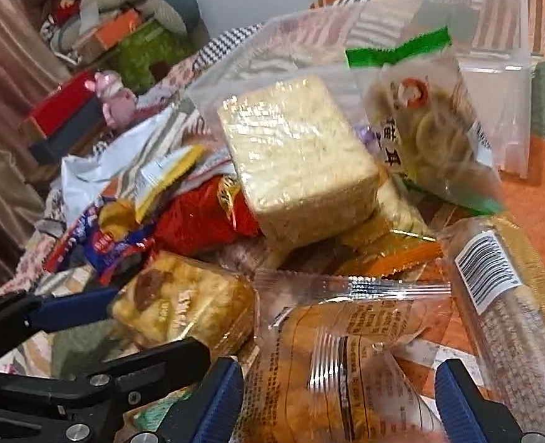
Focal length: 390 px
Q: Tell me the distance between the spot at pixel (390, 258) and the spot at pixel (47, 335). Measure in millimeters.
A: 294 millimeters
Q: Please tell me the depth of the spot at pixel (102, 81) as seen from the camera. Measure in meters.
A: 1.059 meters
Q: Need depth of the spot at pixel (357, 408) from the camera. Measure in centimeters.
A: 9.9 centimeters
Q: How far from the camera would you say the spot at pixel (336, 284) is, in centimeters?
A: 16.8 centimeters
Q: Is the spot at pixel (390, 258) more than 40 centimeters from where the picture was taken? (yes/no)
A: no
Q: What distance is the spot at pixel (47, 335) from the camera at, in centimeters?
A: 29.0 centimeters
